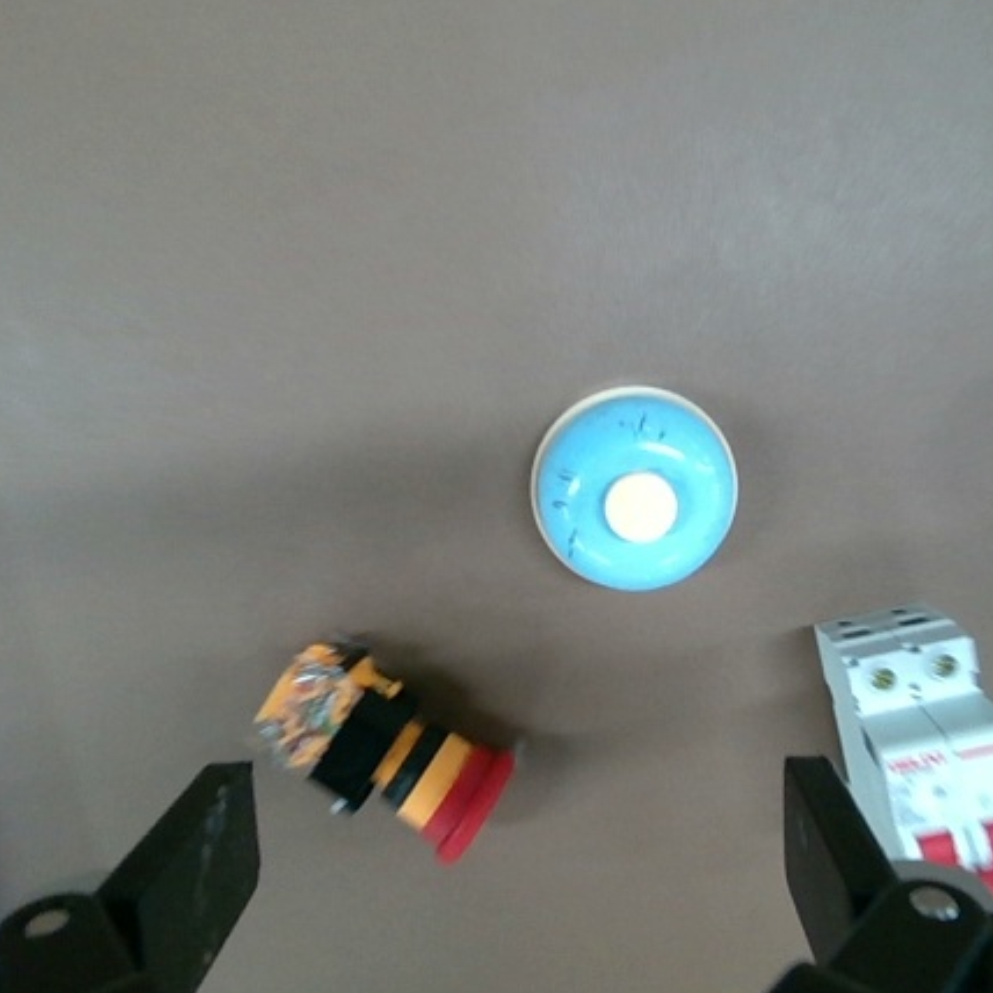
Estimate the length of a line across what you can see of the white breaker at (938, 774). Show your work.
Actual size ≈ 7.8 cm
Opposite edges: (901, 608), (959, 866)
Size in pixels = √((959 − 901)² + (866 − 608)²) = 264 px
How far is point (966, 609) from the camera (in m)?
0.29
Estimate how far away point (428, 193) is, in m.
0.28
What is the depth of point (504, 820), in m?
0.31
